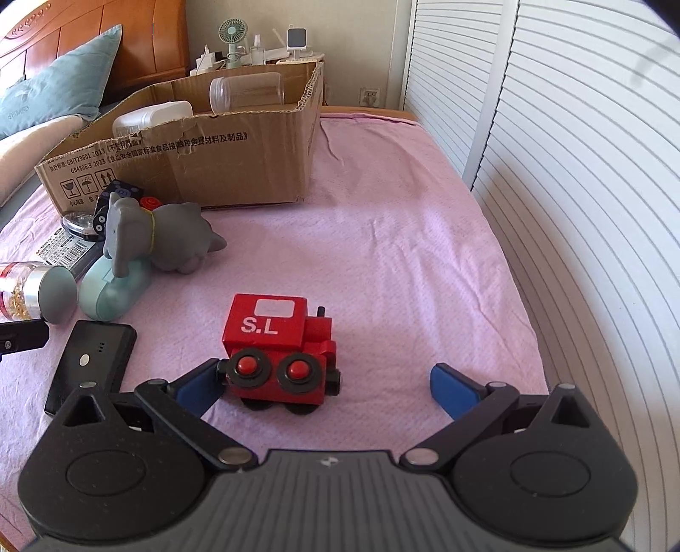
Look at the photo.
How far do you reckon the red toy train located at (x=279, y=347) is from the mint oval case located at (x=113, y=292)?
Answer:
113 millimeters
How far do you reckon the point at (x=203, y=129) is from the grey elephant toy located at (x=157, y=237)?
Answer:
78 millimeters
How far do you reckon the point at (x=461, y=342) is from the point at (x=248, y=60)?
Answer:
1188 millimeters
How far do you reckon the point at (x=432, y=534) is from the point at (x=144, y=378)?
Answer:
159 millimeters
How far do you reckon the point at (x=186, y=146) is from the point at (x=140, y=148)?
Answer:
38 millimeters
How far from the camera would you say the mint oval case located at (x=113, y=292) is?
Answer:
157 millimeters
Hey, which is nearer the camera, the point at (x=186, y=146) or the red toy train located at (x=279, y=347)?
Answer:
The red toy train located at (x=279, y=347)
